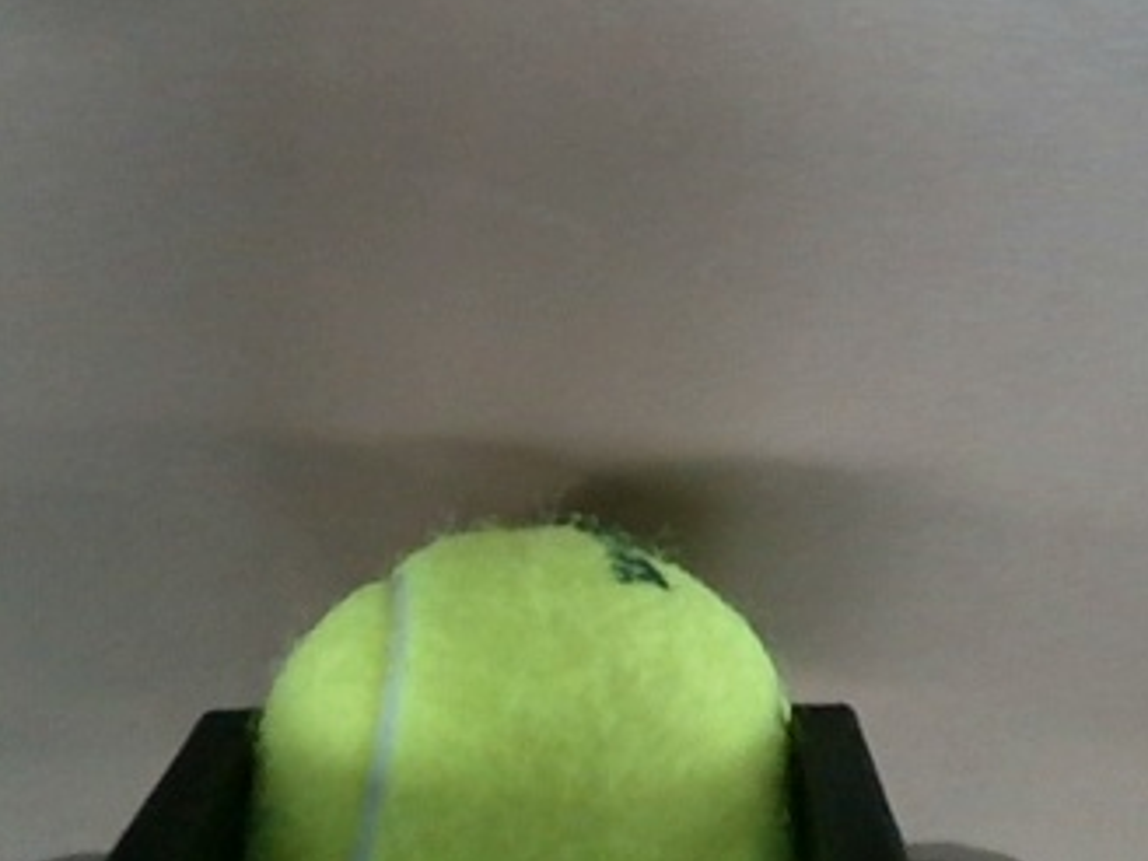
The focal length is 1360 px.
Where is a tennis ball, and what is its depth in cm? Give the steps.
Position in the image: (519, 813)
Endpoints: (253, 815), (789, 815)
Size in pixels = 789 − 253 = 536 px
Actual size ≈ 5.3 cm
Depth = focal length × actual size / size in pixels = 1360 × 5.3 / 536 = 13.4 cm
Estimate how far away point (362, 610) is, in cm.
14.0
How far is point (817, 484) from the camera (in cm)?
17.9
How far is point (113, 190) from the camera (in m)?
0.168
